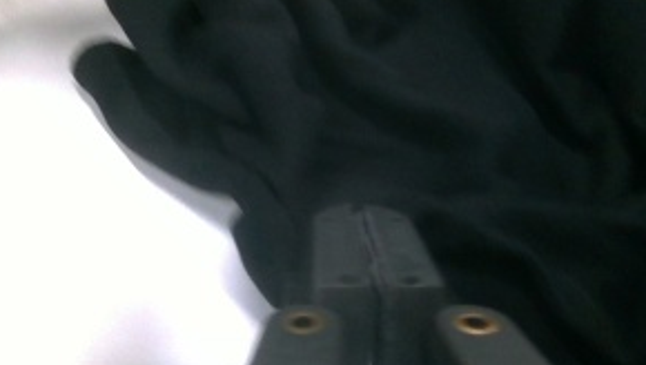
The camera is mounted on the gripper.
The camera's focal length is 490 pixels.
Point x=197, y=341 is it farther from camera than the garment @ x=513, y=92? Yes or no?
No.

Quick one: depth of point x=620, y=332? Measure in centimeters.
13.3 centimeters.

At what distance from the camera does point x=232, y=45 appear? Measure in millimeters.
208 millimeters.

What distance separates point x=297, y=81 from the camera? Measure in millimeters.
204 millimeters.

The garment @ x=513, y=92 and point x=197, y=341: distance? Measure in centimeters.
15.2 centimeters.

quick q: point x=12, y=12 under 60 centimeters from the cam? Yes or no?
Yes.

